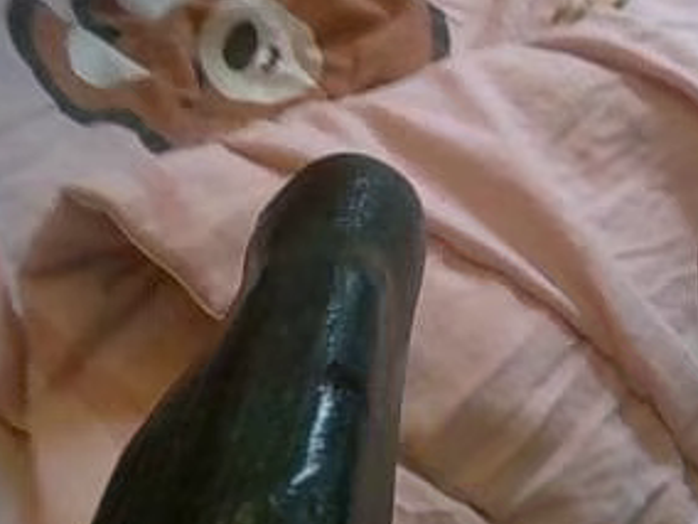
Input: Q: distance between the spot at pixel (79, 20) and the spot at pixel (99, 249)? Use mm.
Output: 137 mm
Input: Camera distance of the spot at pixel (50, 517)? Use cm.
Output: 19 cm
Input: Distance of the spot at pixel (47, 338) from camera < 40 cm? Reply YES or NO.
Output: YES
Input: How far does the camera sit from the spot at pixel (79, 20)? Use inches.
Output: 13 in
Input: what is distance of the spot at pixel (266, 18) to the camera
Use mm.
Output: 318 mm
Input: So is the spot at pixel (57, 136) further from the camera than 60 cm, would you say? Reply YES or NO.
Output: NO
